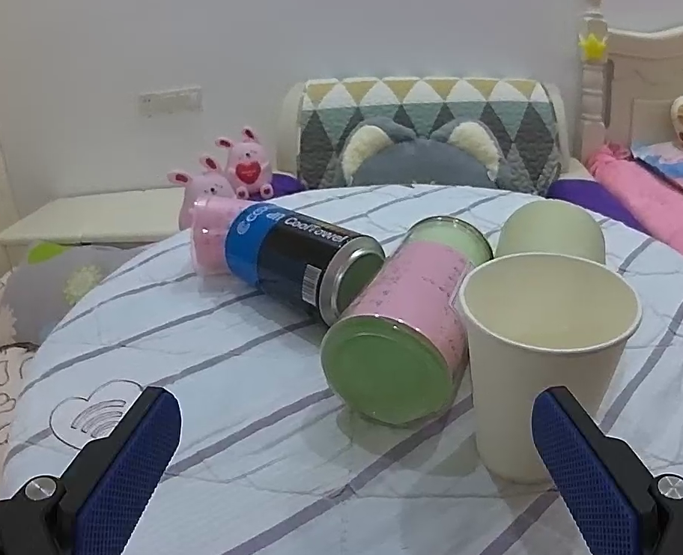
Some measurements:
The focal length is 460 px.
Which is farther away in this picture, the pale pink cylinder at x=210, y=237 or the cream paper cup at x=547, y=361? pale pink cylinder
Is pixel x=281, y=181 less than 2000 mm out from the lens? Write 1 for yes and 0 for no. 1
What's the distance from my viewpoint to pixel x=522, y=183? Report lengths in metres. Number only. 1.029
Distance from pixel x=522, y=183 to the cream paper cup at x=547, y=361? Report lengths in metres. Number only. 0.994
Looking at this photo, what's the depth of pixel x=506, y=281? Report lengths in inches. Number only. 7.7
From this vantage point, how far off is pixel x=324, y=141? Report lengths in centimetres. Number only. 111.5
